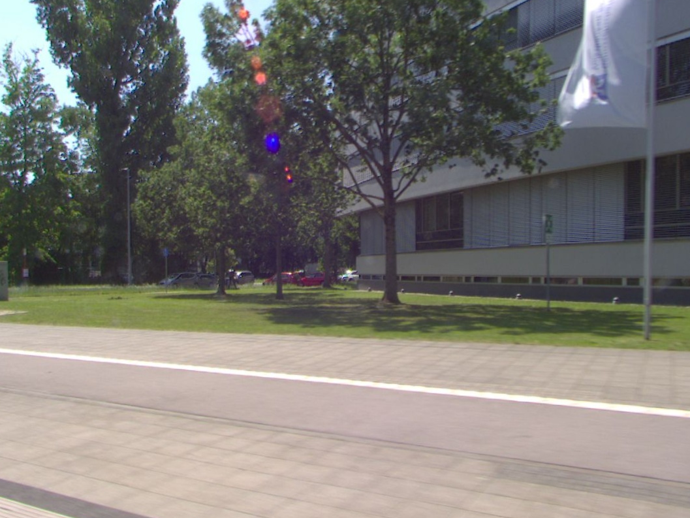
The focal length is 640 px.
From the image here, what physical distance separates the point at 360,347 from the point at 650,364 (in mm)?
3992

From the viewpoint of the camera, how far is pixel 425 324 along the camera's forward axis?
13161mm

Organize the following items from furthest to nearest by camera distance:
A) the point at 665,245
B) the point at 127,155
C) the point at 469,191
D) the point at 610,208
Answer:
the point at 127,155
the point at 469,191
the point at 610,208
the point at 665,245

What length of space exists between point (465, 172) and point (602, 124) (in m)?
18.3

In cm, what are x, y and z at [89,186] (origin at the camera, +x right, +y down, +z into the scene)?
(-3078, -838, 7585)

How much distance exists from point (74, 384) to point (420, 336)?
223 inches

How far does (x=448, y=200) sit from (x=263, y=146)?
14.9 metres

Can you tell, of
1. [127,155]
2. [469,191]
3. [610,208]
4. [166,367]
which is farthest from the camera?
[127,155]

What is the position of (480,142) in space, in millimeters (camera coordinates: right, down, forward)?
(4013, -3312, 19481)

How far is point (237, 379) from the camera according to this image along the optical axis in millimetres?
7446

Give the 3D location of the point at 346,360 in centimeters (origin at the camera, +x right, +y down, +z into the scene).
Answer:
(1, 132, 860)

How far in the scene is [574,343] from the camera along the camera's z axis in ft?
32.2

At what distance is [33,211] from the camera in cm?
5661

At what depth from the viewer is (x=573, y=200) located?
24596 mm

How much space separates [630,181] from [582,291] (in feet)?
13.4

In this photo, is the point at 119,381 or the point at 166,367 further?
the point at 166,367

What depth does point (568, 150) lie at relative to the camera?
23.9m

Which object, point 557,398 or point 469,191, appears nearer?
point 557,398

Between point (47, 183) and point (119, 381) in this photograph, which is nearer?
point (119, 381)

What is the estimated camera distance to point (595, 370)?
768 cm

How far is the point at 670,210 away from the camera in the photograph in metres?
21.5

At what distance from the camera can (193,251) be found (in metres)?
37.3

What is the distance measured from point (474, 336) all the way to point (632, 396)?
472cm
